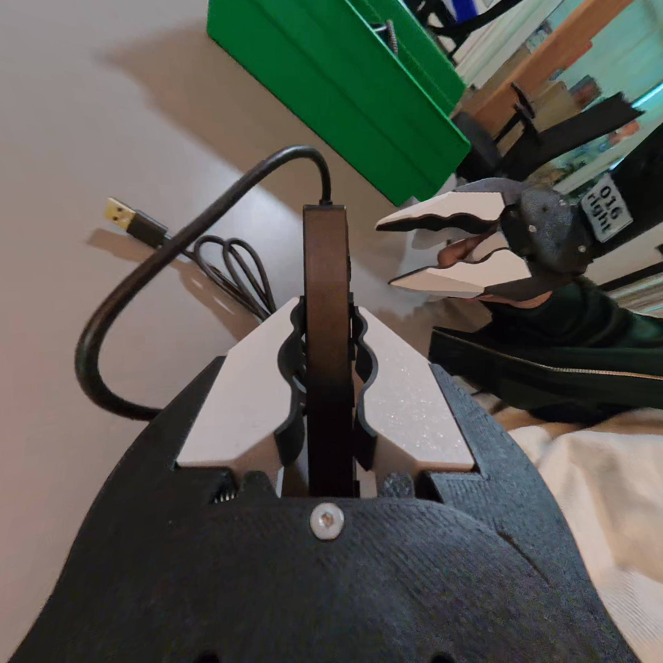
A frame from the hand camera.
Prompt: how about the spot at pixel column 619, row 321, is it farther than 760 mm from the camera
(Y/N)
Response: N

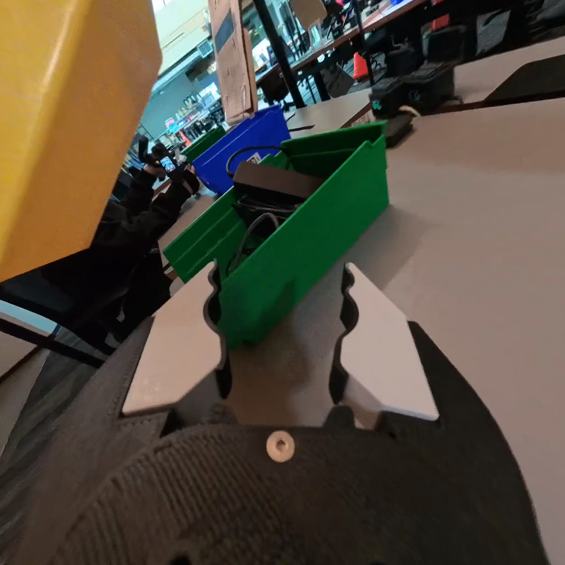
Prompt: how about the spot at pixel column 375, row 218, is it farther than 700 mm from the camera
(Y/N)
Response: N

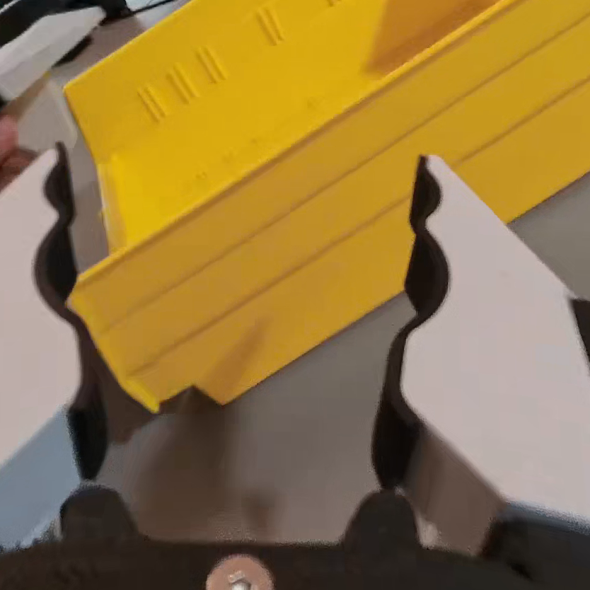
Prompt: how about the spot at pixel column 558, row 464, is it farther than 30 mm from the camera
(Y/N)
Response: Y

